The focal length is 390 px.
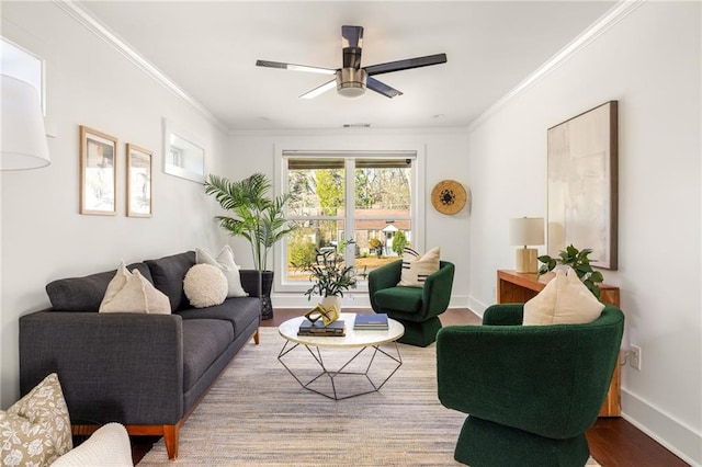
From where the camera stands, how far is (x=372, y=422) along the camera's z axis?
7.50ft

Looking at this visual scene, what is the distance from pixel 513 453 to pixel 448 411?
785mm

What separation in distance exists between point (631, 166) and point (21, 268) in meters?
3.46

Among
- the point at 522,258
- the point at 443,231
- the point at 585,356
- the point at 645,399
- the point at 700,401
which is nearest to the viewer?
the point at 585,356

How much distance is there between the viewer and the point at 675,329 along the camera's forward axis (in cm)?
202

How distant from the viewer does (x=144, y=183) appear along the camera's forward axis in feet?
10.7

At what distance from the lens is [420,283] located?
4.02 m

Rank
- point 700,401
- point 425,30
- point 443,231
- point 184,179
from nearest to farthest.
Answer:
point 700,401
point 425,30
point 184,179
point 443,231

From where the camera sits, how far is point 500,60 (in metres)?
3.17

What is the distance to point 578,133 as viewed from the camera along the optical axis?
9.21 feet

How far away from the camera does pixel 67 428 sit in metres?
1.64

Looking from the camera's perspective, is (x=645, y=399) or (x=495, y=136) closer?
(x=645, y=399)

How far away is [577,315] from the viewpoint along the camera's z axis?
1.70m

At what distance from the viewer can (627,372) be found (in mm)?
2346

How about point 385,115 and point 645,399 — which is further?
point 385,115

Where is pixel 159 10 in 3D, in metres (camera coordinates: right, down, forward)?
(-1.18, -1.38, 2.39)

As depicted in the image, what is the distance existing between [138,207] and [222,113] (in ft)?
6.45

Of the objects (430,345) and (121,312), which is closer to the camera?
(121,312)

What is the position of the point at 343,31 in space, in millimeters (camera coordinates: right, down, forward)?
(-48, -1358, 2594)

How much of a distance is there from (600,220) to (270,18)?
8.32 feet

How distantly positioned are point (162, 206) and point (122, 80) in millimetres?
1135

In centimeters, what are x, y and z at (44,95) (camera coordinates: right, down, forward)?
(-171, -77, 216)

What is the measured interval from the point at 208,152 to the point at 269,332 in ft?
7.60
